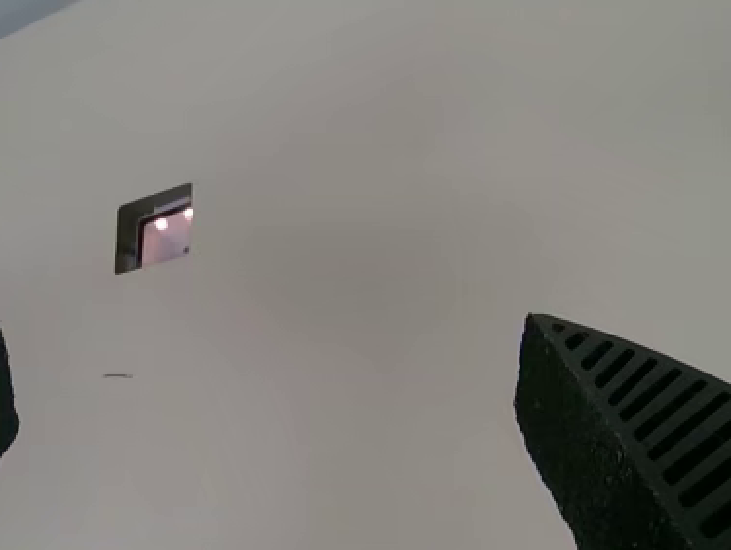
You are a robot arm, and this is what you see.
Q: Tell me the distance from the camera to the surface at (131, 160). Report lengths in inches.
A: 20.7
Q: Tell me the distance from the camera to the surface at (696, 184). Report lengths in inches.
A: 14.3
Q: Tell me the distance from the camera to the surface at (340, 352). Report lengths in inches.
A: 16.1
Q: Tell me the distance from the camera to the surface at (488, 387). Report lengths in inches.
A: 14.6
Q: Tell me the distance from the camera to the surface at (379, 106). Report lengths in inches.
A: 17.8
Q: Tell me the distance from the camera to the surface at (195, 453). Report lengths in inches.
A: 16.7
